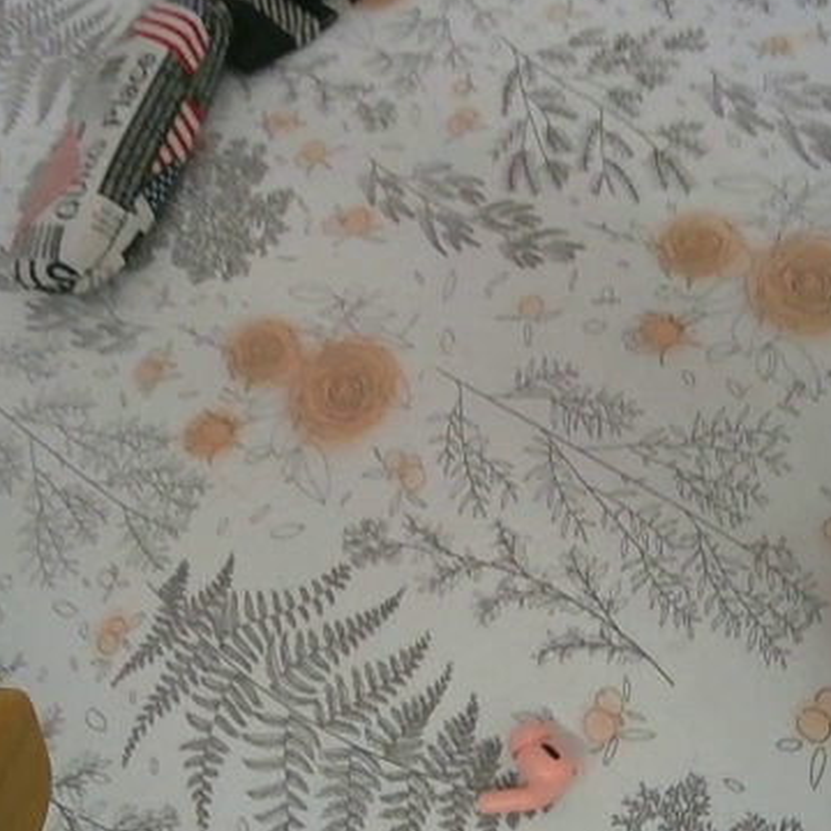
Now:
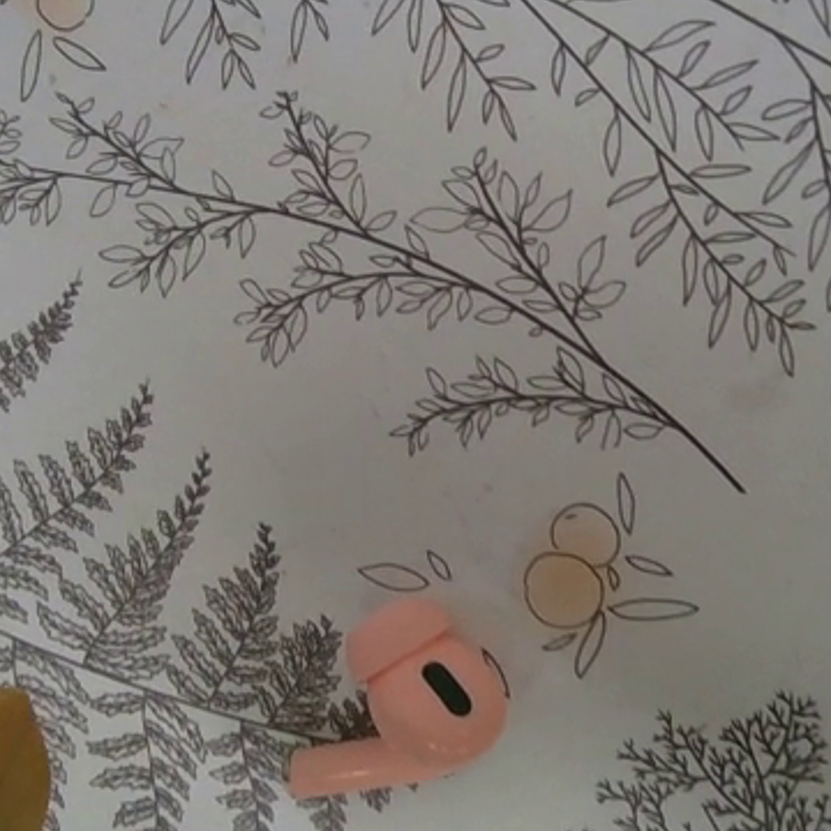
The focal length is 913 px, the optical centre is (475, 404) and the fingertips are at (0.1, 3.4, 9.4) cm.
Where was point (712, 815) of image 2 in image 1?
out of view
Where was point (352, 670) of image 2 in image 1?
[510, 751]
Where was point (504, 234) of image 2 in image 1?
[581, 578]
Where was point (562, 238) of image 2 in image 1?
[603, 581]
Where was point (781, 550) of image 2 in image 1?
[689, 710]
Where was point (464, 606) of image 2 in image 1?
[557, 731]
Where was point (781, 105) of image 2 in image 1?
[687, 536]
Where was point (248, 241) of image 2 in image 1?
[477, 576]
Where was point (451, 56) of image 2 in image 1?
[563, 511]
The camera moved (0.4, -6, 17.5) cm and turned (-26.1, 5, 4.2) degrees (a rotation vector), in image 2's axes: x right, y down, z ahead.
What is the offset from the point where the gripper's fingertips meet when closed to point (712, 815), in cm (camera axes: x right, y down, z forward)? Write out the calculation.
Match in image 1: out of view, so can't triangulate
Estimated depth ≈ 11.3 cm
Right of the camera = (x − centre x) × depth ÷ focal length = (712 − 475) × 11.3 ÷ 913 = 2.9 cm
Down from the camera = (y − centre y) × depth ÷ focal length = (815 − 404) × 11.3 ÷ 913 = 5.1 cm
From the fingertips = (right, down, depth) − fingertips = (2.9, 5.1, 11.3) − (0.1, 3.4, 9.4) = (2.8, 1.7, 1.9) cm
Between the fingers? no
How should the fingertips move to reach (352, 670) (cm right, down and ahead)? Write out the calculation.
Match in image 1: (510, 751)
Lens distortion: small
With the camera's turn undone = (510, 751) rotated by (26.1, -5, -4.2) degrees = (438, 319)
Shift in y = 319 − 670 = -351 px
Pixels from centre = 319 − 404 = -85 px
Depth = (focal length × move down − pixels from centre × move ahead) ÷ shift = (913 × (-6) − (-85) × 17.5) ÷ (-351) = (-5478 − (-1487.5)) ÷ (-351) = -3990.5 ÷ (-351) = 11.4 cm
Right of the camera = (x − centre x) × depth ÷ focal length = (352 − 475) × 11.4 ÷ 913 = -1.5 cm
Down from the camera = (y − centre y) × depth ÷ focal length = (670 − 404) × 11.4 ÷ 913 = 3.3 cm
From the fingertips = (right, down, depth) − fingertips = (-1.5, 3.3, 11.4) − (0.1, 3.4, 9.4) = (-1.6, -0.1, 2.0) cm
Between the fingers? no
